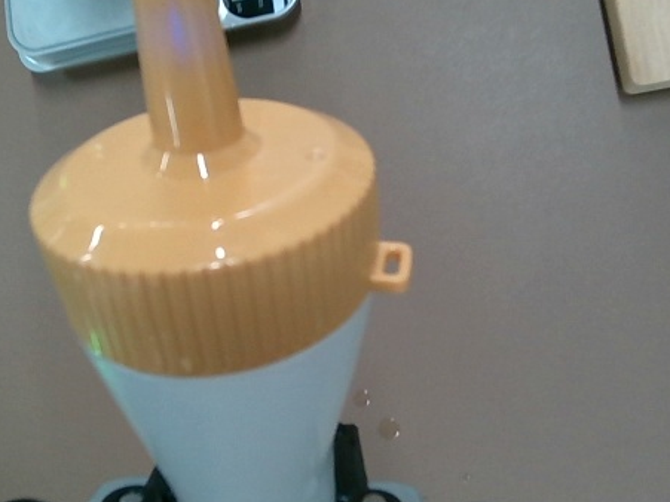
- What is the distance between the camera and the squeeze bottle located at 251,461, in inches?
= 4.0
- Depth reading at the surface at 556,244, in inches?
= 13.8
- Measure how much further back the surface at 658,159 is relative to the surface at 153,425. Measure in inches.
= 9.7
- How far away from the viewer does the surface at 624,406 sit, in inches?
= 13.4
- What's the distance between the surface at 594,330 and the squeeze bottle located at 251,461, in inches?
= 11.6
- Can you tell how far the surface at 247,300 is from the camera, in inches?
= 3.0
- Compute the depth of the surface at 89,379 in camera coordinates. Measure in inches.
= 15.5
